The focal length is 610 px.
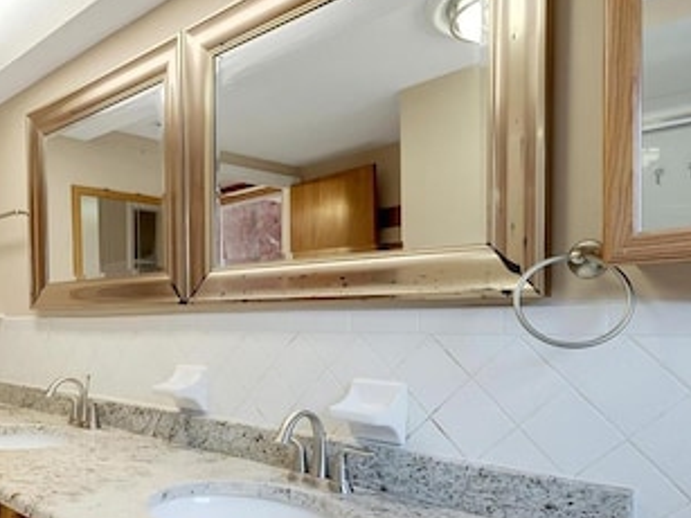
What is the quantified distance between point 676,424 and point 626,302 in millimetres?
183

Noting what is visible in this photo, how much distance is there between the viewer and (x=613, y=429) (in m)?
1.02

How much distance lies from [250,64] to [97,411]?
3.70ft

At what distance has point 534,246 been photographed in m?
1.10

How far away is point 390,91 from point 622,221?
0.52 metres

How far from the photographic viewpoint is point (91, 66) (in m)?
1.94

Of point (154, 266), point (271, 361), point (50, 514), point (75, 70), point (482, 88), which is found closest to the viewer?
point (50, 514)

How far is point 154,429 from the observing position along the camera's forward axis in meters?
1.63

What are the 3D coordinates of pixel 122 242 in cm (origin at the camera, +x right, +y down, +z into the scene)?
(-70, -5, 180)

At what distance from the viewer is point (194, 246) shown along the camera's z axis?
5.18 feet

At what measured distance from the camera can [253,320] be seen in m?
1.48

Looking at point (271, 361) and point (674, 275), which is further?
point (271, 361)

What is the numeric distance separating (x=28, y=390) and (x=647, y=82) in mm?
2084

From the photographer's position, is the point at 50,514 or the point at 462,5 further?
the point at 462,5

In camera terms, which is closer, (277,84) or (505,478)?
(505,478)

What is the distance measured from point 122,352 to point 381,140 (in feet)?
3.41

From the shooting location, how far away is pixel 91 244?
74.8 inches

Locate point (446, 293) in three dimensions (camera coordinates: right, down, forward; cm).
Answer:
(17, 7, 117)

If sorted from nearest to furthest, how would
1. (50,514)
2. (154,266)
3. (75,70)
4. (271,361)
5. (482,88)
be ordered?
(50,514), (482,88), (271,361), (154,266), (75,70)

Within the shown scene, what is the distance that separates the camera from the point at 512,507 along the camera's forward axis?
3.56 ft

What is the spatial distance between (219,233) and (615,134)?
0.90 meters

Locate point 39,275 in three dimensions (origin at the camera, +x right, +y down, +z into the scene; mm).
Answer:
(-1127, 59, 2053)

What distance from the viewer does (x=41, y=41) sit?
6.15 feet
